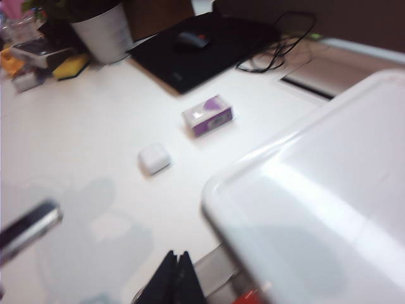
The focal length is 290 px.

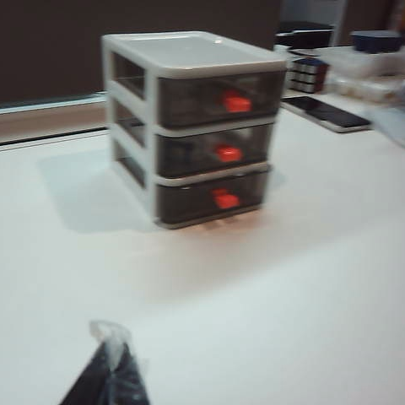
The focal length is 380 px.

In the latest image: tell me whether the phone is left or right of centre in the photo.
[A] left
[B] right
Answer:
[B] right
